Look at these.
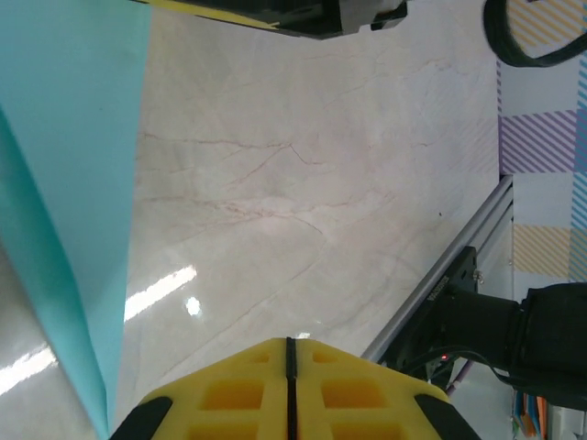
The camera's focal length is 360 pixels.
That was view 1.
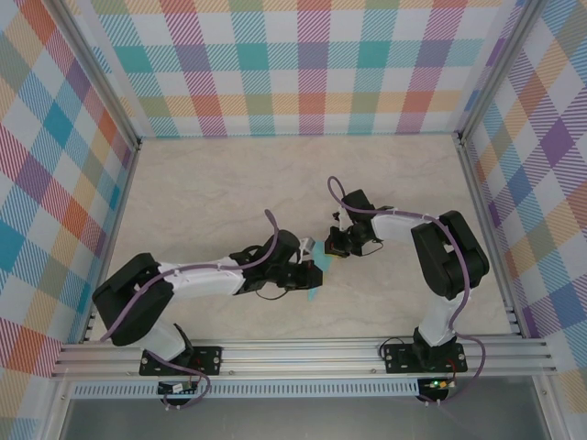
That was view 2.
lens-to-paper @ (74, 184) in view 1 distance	115 millimeters
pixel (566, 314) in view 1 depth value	267 millimeters
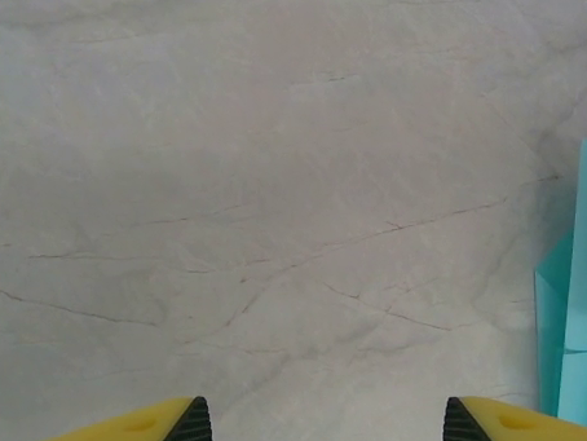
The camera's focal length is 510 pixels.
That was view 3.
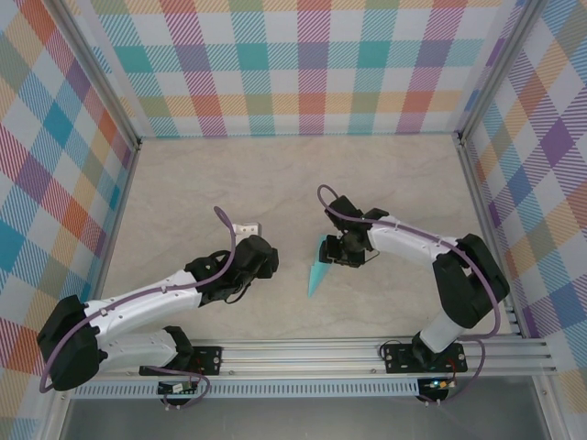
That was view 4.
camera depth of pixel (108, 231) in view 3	209 millimeters
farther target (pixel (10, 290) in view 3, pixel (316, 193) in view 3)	pixel (316, 193) in view 3
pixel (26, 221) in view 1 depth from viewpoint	106 millimeters
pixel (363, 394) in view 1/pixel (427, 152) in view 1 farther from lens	pixel (427, 152) in view 1
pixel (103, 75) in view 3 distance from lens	229 millimeters
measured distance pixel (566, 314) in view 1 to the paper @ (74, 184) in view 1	327 millimeters
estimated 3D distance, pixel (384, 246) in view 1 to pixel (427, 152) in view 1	103 millimeters
